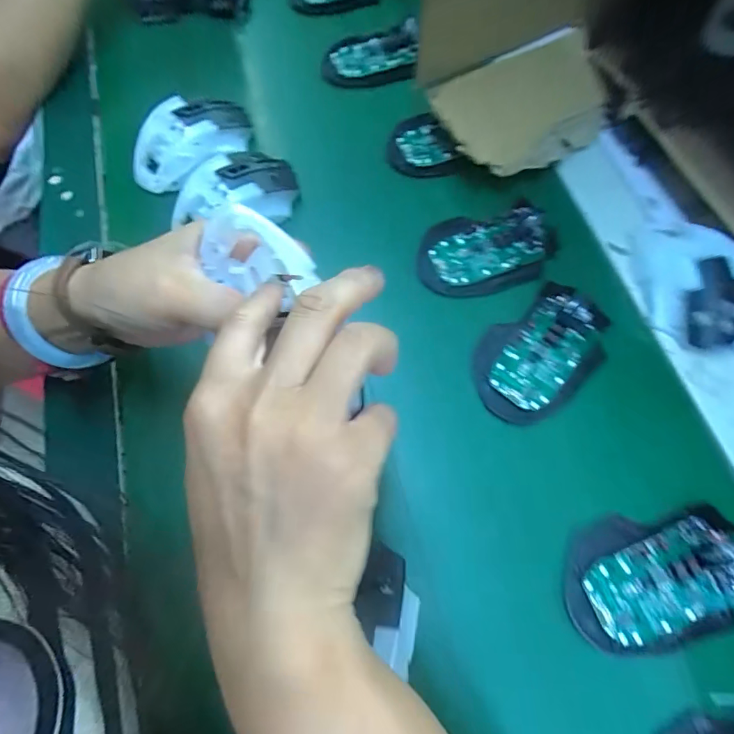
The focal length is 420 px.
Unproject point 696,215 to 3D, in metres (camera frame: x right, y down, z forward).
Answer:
(0.275, -0.127, 0.354)

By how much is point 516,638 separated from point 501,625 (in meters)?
0.012

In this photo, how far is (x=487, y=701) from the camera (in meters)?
0.266

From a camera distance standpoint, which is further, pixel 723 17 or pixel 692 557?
pixel 723 17

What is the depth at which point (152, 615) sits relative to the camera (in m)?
0.285

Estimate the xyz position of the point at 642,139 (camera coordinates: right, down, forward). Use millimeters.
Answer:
(245, -202, 377)

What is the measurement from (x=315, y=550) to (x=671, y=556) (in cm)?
24.8

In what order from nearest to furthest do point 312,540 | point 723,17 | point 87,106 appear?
point 312,540, point 723,17, point 87,106

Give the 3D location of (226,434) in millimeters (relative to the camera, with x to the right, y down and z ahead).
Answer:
(-47, 23, 143)

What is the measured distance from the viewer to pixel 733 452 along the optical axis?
30.4 centimetres

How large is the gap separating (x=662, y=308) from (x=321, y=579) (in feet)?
1.068

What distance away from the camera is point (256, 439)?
139 mm

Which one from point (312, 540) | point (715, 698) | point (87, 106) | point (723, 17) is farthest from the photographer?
point (87, 106)

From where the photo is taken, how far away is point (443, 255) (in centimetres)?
34.8

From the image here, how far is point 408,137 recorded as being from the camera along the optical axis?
0.398m

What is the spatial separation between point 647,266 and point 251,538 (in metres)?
0.355

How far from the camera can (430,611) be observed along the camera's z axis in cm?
28.2

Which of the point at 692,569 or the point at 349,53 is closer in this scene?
the point at 692,569

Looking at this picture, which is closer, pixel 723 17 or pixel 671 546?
pixel 671 546

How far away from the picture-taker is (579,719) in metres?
0.252

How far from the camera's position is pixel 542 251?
1.141 ft

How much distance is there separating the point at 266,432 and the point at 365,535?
50 mm

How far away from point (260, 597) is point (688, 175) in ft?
1.451
